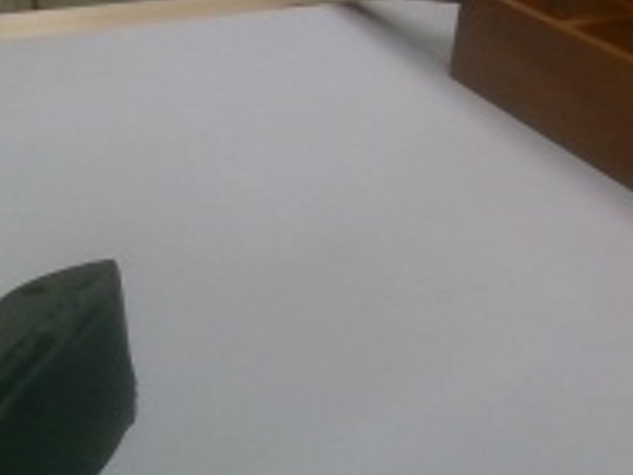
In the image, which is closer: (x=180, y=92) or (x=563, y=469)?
(x=563, y=469)

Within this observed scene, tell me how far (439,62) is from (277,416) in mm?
267

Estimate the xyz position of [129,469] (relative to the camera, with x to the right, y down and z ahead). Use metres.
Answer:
(-0.045, 0.056, 0.182)

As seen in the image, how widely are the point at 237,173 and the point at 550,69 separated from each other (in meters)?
0.150

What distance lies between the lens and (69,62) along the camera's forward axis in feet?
1.224

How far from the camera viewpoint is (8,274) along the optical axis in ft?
0.786

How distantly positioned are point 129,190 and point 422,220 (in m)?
0.111

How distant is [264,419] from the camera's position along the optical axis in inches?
7.70

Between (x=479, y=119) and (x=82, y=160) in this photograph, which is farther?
(x=479, y=119)

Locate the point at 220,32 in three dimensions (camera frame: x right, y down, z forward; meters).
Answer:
(-0.053, -0.116, 0.423)

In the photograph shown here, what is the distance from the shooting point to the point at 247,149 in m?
0.314

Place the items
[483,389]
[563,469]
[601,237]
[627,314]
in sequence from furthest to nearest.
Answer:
[601,237], [627,314], [483,389], [563,469]

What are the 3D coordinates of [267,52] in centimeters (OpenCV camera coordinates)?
(-2.5, -10.1, 40.3)

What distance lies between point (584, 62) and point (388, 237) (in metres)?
0.125

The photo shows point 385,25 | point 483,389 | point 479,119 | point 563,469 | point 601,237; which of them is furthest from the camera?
point 385,25

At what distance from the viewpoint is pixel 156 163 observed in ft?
0.987

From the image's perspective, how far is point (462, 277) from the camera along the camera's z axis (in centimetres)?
24.9

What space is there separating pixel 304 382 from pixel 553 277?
101 millimetres

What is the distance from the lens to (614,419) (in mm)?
199

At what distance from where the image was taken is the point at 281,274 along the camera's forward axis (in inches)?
9.67

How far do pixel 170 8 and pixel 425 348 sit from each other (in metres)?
0.365

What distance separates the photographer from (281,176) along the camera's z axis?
0.297 meters

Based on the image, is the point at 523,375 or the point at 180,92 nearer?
the point at 523,375
